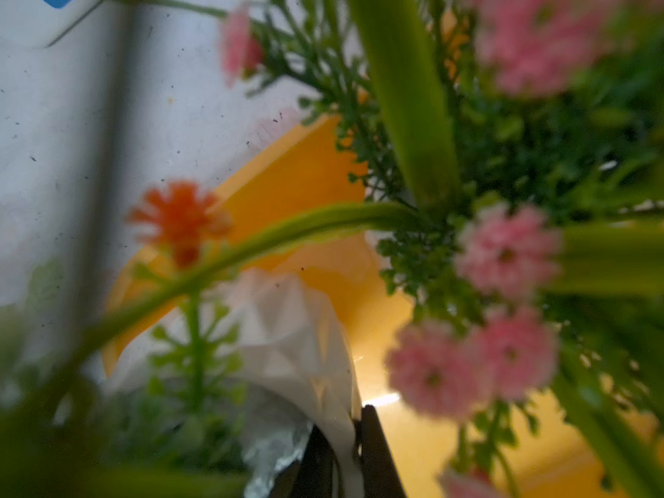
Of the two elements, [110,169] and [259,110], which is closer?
[259,110]

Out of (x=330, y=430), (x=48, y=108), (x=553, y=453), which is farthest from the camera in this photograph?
(x=48, y=108)

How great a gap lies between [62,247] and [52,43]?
14.6 cm

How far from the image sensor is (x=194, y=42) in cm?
20.9

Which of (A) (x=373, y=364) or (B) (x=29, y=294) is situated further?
(B) (x=29, y=294)

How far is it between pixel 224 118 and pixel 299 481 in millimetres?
209

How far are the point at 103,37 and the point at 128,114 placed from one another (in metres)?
0.057

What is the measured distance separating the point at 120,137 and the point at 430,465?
31.1 centimetres

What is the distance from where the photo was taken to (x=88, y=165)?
0.224m

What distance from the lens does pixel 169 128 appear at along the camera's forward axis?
212 millimetres

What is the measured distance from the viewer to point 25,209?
23.4cm

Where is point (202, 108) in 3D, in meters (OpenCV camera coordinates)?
(-0.092, -0.093, 0.208)

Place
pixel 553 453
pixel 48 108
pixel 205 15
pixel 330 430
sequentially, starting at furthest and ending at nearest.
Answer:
1. pixel 48 108
2. pixel 205 15
3. pixel 553 453
4. pixel 330 430

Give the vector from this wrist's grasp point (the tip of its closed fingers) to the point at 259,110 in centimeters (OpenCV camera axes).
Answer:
(-5.4, -14.4, 10.8)

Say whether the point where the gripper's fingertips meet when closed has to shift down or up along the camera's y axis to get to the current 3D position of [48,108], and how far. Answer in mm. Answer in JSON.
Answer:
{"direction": "up", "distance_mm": 156}

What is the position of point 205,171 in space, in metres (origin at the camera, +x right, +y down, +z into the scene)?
(-0.091, -0.052, 0.207)

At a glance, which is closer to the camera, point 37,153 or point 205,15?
point 205,15

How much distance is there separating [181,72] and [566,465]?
35.4cm

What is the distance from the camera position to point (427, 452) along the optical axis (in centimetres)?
17.8

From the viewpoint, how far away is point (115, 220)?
0.220 m

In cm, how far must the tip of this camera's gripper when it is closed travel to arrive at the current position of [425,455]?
12.8

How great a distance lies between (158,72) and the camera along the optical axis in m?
0.214

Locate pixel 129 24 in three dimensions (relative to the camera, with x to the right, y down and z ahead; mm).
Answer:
(-148, -153, 218)

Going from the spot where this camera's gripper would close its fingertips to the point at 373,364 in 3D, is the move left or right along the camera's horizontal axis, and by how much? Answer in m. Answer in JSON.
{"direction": "right", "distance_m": 0.024}

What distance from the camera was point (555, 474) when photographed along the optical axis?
0.162 metres

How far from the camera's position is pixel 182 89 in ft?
0.691
